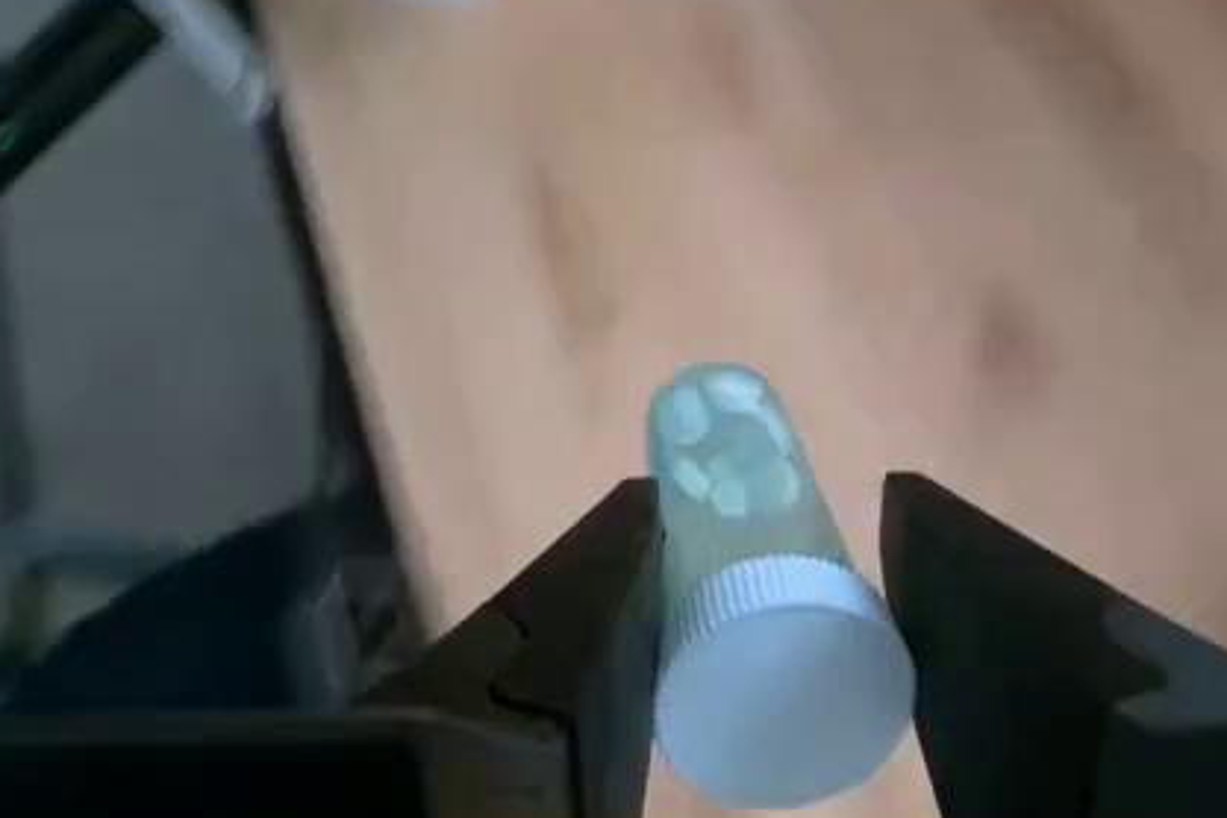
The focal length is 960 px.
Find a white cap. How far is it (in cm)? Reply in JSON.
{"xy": [787, 672], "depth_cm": 8.8}
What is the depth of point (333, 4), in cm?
52.6
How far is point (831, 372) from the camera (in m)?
0.342
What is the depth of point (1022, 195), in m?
0.327
